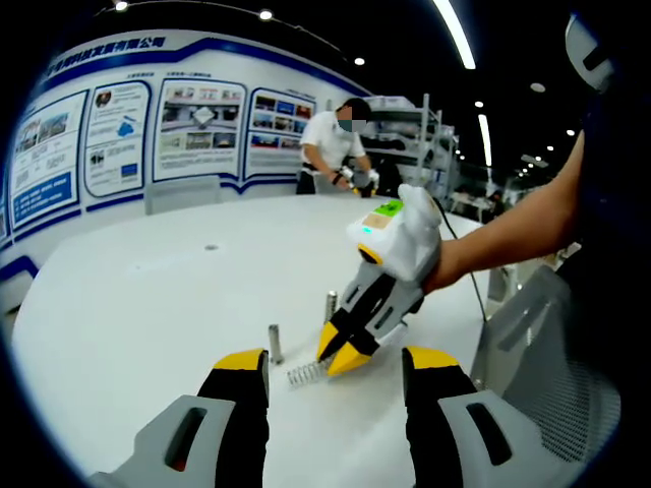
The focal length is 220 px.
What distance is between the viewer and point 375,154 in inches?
103.55

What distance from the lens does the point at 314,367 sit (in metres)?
0.225

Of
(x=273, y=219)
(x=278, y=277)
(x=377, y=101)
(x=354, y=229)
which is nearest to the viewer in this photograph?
(x=354, y=229)

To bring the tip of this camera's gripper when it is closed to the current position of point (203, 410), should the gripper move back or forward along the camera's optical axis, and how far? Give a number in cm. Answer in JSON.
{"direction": "back", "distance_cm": 6.7}

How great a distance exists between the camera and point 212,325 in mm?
266

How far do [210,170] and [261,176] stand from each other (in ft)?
2.182

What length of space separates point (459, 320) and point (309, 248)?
40.5cm

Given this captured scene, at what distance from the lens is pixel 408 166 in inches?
104.47

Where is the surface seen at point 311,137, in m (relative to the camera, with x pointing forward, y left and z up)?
(1.383, 0.138, 0.795)

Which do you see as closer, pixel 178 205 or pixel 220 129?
pixel 178 205

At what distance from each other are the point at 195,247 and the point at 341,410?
51.8 cm

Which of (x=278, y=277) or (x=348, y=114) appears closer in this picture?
(x=278, y=277)

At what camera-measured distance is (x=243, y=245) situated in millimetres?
544

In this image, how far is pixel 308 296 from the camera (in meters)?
0.373

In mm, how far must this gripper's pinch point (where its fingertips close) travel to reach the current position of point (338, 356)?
102

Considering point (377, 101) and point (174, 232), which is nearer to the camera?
point (174, 232)

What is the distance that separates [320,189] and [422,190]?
1.540 meters

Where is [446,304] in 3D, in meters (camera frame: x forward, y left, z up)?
(0.377, -0.229, -0.109)

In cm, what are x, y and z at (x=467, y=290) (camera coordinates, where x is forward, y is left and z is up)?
(43.4, -32.5, -9.7)

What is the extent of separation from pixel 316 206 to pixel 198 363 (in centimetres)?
98.2

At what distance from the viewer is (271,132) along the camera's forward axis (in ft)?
7.287

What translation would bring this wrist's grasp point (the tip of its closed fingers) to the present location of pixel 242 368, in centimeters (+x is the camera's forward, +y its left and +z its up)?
(-3.6, 4.3, 0.5)

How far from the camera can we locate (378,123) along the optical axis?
2.948 meters

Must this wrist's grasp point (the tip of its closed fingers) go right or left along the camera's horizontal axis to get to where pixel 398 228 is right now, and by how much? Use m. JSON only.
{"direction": "right", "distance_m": 0.050}

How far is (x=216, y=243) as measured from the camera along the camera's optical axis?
0.537 meters

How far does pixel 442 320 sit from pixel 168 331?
445 mm

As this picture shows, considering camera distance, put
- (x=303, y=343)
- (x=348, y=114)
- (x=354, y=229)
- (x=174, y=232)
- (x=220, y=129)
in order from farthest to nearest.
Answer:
1. (x=220, y=129)
2. (x=348, y=114)
3. (x=174, y=232)
4. (x=303, y=343)
5. (x=354, y=229)
